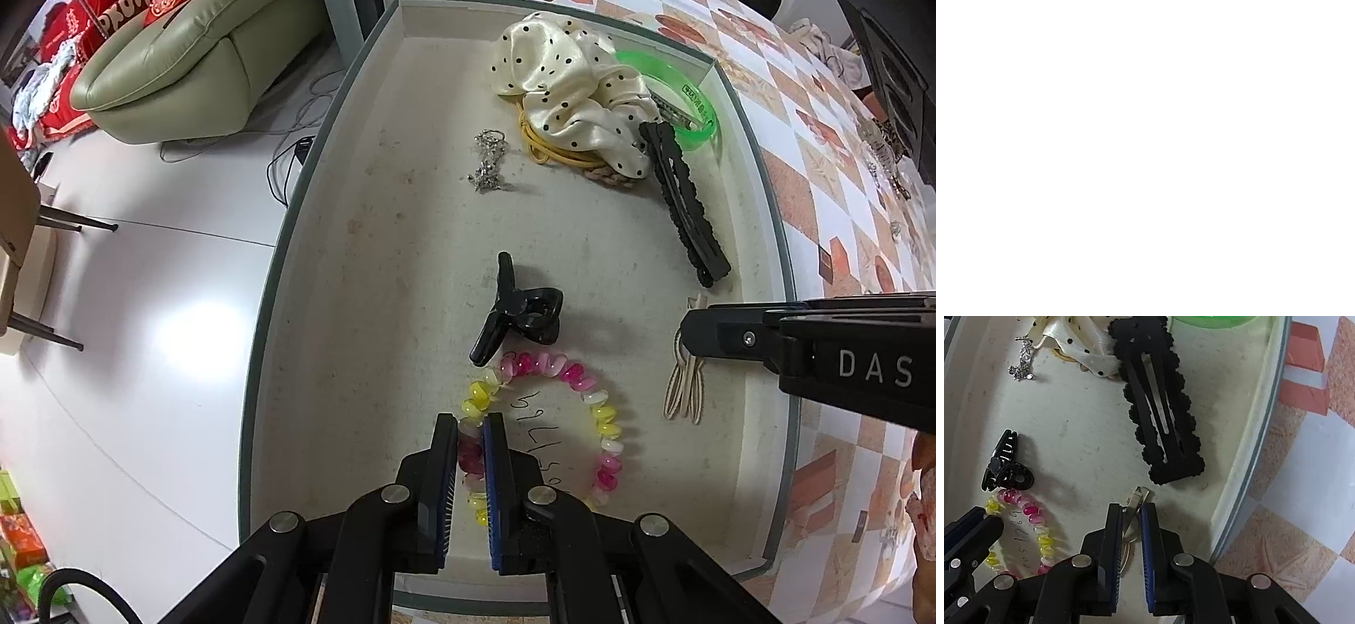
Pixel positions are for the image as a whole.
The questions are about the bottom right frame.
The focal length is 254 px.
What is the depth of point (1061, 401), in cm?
14.2
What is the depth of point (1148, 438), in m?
0.12
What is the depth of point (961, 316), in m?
0.14
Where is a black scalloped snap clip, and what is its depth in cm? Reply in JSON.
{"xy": [1161, 402], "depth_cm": 11.4}
